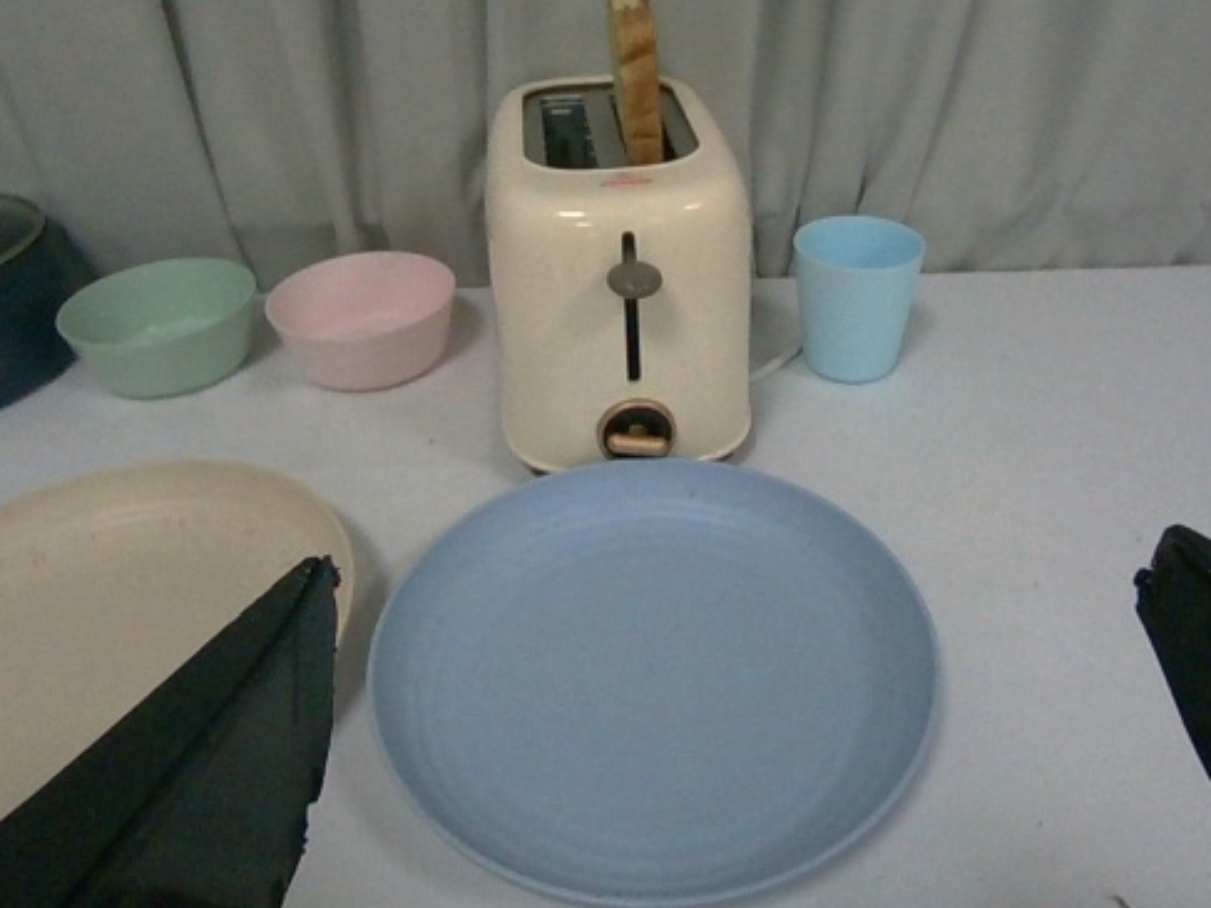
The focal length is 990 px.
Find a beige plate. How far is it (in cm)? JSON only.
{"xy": [50, 655], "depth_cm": 42.7}
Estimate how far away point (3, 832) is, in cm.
6.3
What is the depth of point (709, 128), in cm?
53.3
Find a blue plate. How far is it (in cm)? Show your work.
Pixel: (650, 677)
Edges: (371, 685), (936, 685)
Size in pixels = 936 − 371 = 565 px
Actual size ≈ 22.0 cm
Distance from the camera = focal length × actual size / size in pixels = 990 × 22.0 / 565 = 38.5 cm
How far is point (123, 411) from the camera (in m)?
0.602
